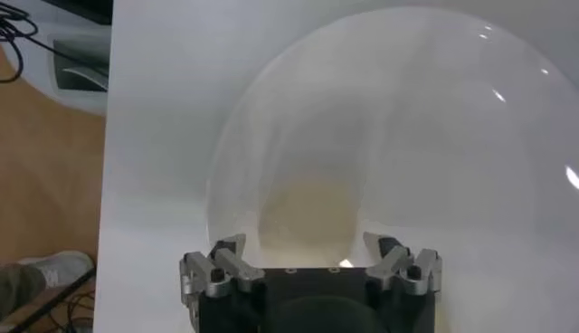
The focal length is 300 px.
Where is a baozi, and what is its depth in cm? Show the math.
Position in the image: (308, 212)
Endpoints: (260, 222), (356, 222)
Span in the image = 356 - 260 = 96 px
Real span ≈ 8.1 cm
Depth = focal length × real span / span in the image = 300 × 8.1 / 96 = 25.3 cm
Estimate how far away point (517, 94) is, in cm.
23.3
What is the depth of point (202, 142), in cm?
25.4
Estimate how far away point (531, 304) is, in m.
0.240
